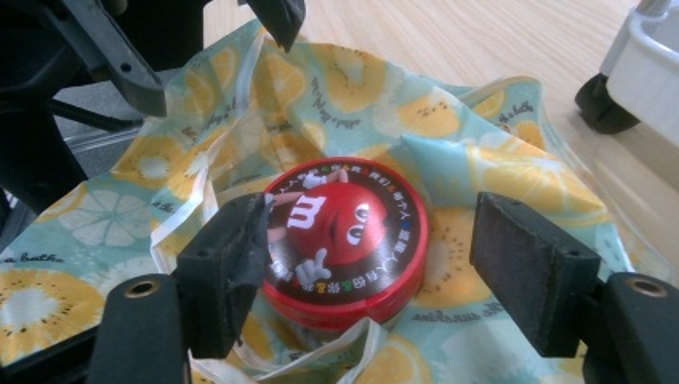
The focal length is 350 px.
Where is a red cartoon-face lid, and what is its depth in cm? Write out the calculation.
Location: (338, 212)
Opposite edges: (287, 224), (383, 224)
Size in pixels = 383 - 287 = 96 px
Real size ≈ 3.2 cm
Distance from the camera = focal length · real size / size in pixels = 350 · 3.2 / 96 = 11.7 cm
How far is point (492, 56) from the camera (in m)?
0.296
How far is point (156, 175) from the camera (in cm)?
18.5
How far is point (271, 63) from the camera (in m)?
0.189
